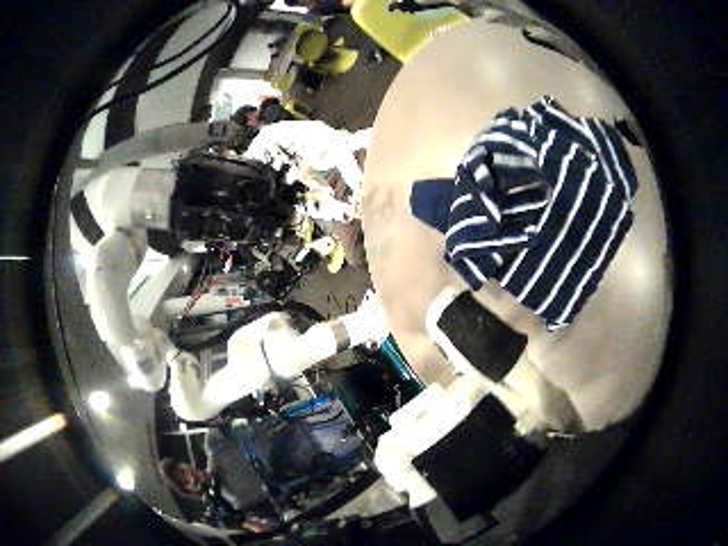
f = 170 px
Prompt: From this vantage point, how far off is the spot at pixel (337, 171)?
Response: about 797 millimetres

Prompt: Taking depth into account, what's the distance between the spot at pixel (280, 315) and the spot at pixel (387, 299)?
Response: about 267 millimetres

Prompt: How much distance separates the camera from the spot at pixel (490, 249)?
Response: about 146 millimetres

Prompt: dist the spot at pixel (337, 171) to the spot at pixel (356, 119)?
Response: about 1275 millimetres

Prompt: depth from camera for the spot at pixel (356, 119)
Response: about 1453 millimetres

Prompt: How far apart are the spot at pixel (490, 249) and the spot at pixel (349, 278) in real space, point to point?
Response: about 1735 millimetres

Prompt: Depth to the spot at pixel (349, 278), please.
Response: about 1861 millimetres

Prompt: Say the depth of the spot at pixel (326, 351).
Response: about 390 millimetres

